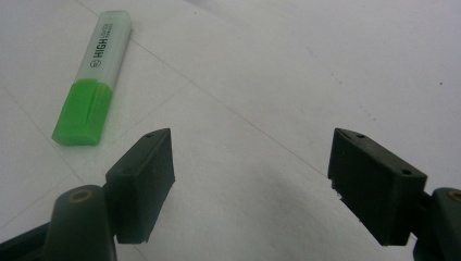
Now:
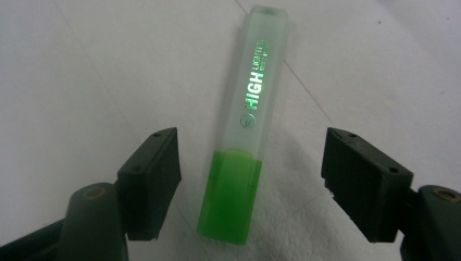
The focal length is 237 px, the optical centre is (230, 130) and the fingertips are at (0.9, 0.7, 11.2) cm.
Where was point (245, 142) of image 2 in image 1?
[93, 74]
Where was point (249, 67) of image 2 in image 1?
[98, 38]
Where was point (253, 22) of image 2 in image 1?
[102, 17]
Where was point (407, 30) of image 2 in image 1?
[214, 15]
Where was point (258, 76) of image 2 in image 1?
[103, 41]
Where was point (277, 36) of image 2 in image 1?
[120, 21]
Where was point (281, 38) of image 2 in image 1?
[123, 23]
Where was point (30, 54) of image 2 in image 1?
out of view
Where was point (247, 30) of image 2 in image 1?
[98, 22]
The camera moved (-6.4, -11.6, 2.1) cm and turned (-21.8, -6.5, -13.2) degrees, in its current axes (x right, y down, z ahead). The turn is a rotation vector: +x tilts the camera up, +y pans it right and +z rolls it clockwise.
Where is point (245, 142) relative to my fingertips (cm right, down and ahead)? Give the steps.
Same point in image 1: (93, 74)
Lens distortion: small
Without the rotation = (93, 74) rotated by (21.8, 6.5, 13.2) degrees = (132, -63)
Shift in y = -63 - 142 = -205 px
Pixels from centre = -63 - 130 = -193 px
Depth = (focal length * move down - pixels from centre * move ahead) / shift = (237 * (-11.6) - (-193) * 2.1) / (-205) = (-2749.2 - (-405.3)) / (-205) = -2343.9 / (-205) = 11.4 cm
Right of the camera = (x - centre x) * depth / focal length = (245 - 230) * 11.4 / 237 = 0.7 cm
Down from the camera = (y - centre y) * depth / focal length = (142 - 130) * 11.4 / 237 = 0.6 cm
From the fingertips = (right, down, depth) - fingertips = (0.7, 0.6, 11.4) - (0.9, 0.7, 11.2) = (-0.2, -0.1, 0.2) cm
Between the fingers? yes
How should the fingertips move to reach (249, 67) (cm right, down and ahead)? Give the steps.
Same point in image 1: (98, 38)
Lens distortion: small
Without the rotation = (98, 38) rotated by (21.8, 6.5, 13.2) degrees = (140, -115)
Shift in y = -115 - 67 = -182 px
Pixels from centre = -115 - 130 = -245 px
Depth = (focal length * move down - pixels from centre * move ahead) / shift = (237 * (-11.6) - (-245) * 2.1) / (-182) = (-2749.2 - (-514.5)) / (-182) = -2234.7 / (-182) = 12.3 cm
Right of the camera = (x - centre x) * depth / focal length = (249 - 230) * 12.3 / 237 = 1.0 cm
Down from the camera = (y - centre y) * depth / focal length = (67 - 130) * 12.3 / 237 = -3.3 cm
From the fingertips = (right, down, depth) - fingertips = (1.0, -3.3, 12.3) - (0.9, 0.7, 11.2) = (0.1, -4.0, 1.1) cm
Between the fingers? no
